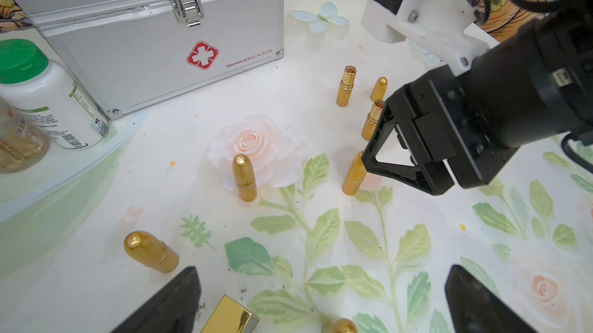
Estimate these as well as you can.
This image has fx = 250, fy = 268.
1. What left/right and up/down correction puts the black lipstick near (230, 324) dead ahead of the jaws? Tell me briefly.
The offset is 6.1 cm left and 8.2 cm down.
2. Determine if the end effector, advanced 10 cm along its pointing direction, would still be short of the capped lipstick near (243, 176). (yes/no)
Yes
3. If the gripper were to line up with the capped lipstick near (243, 176), would it shift left or right? Tell me briefly.
From what I can see, left.
